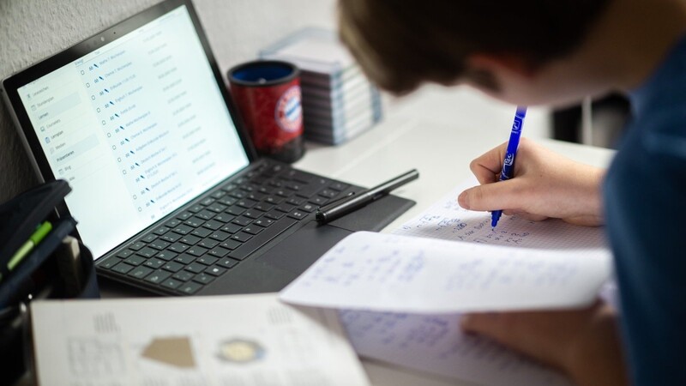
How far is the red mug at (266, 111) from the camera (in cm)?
182.0
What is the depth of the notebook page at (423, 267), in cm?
145.8
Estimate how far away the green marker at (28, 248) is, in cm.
146.5
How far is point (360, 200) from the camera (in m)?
1.690
